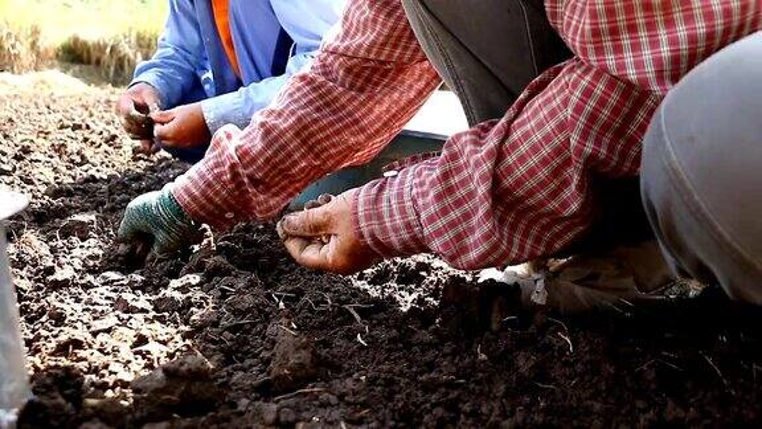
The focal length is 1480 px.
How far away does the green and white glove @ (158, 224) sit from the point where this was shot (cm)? 186.4
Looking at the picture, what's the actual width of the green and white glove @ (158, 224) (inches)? 3.9
